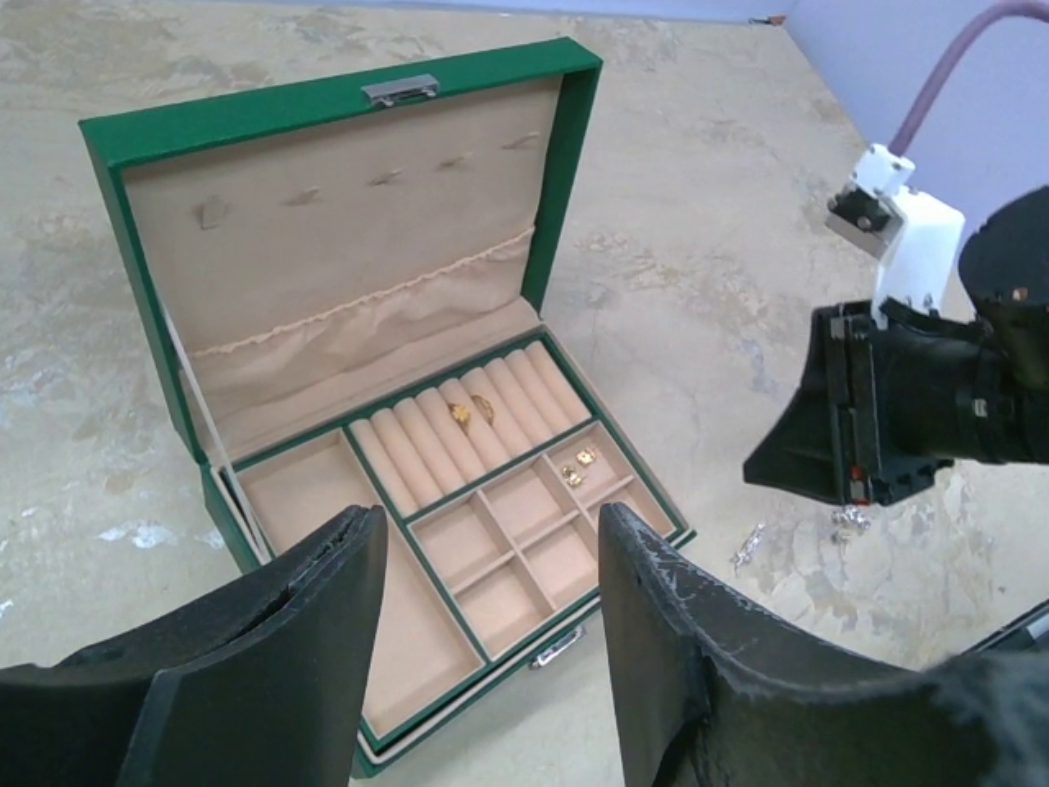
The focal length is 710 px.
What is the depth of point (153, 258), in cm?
27.0
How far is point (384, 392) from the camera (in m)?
0.404
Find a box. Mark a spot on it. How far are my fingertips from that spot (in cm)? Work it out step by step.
Where the fingertips would meet: at (489, 519), depth: about 14.8 cm
Box: at (335, 205), depth: about 31.4 cm
Forward = object depth - fingertip depth = 31.4 - 14.8 = 16.6 cm
Right of the fingertips: about -7.8 cm
Down from the fingertips: about -11.2 cm
Straight-line distance = sqrt(forward^2 + right^2 + down^2) = sqrt(16.6^2 + (-7.8)^2 + (-11.2)^2) = 21.5 cm
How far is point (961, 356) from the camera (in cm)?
30.6
